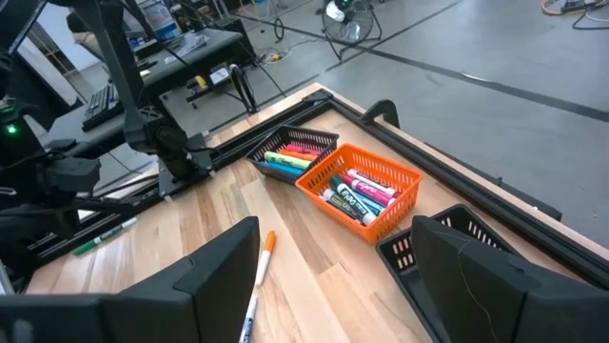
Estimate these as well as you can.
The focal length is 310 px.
> Which of pixel column 390, row 52 and pixel column 475, row 128 is at the front, depth-wise?
I'd say pixel column 475, row 128.
> Estimate how far from the lens pixel column 198, row 267 is. Measure in cm.
Around 6.9 cm.
> Which one is more in the foreground, pixel column 15, row 222 or pixel column 458, row 37?
pixel column 15, row 222
> Find which of pixel column 172, row 163 and pixel column 313, row 238 lies farther from the camera.
Pixel column 172, row 163 lies farther out.
